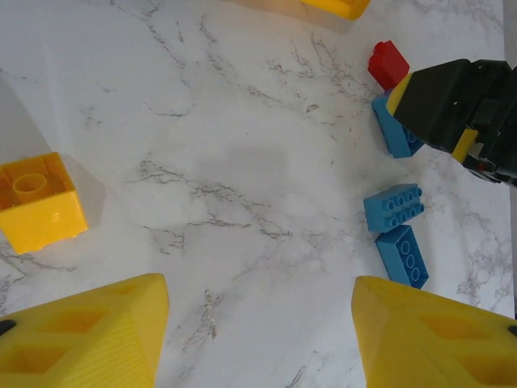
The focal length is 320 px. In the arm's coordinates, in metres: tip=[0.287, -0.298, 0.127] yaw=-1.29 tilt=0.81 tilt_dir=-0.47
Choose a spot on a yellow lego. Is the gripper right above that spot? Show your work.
Yellow lego: at (42, 213)
Spot straight below the gripper: (150, 247)
Gap right in the picture ≈ -0.055 m
Gap up in the picture ≈ 0.022 m
Picture right, in the arm's axes = (cos(yaw), sin(yaw)) = (cos(-1.29), sin(-1.29)) = (0.277, -0.961)
Picture up, in the arm's axes = (-sin(yaw), cos(yaw)) = (0.961, 0.277)
Move = gap right × picture right + gap up × picture up = -0.055 × (0.277, -0.961) + 0.022 × (0.961, 0.277) = (0.006, 0.059) m
Goal = tip + move = (0.287, -0.298) + (0.006, 0.059) = (0.293, -0.239) m
Length of the move = √(0.006² + 0.059²) = 0.059 m
Lined up (within 0.02 m)? 0.059 ≥ 0.02, so no
